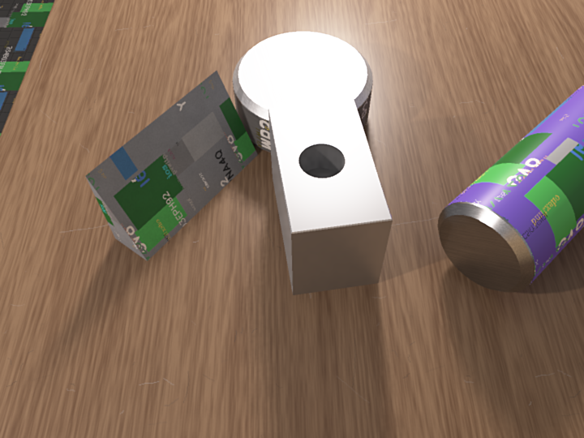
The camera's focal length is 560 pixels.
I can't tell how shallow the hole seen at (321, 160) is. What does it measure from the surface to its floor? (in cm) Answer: 1.8 centimeters
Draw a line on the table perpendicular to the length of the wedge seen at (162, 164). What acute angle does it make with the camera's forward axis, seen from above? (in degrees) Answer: 53°
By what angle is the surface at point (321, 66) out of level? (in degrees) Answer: 0°
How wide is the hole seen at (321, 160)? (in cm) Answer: 2.2 centimeters
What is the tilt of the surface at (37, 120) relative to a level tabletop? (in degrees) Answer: 0°
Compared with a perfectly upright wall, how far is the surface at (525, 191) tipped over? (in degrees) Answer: 90°
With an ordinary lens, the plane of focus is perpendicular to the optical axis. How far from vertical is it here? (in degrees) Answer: 54°
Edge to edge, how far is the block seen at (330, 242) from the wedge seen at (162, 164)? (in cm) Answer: 1.9 centimeters
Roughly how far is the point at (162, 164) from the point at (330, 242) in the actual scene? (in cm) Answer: 10.4 centimeters
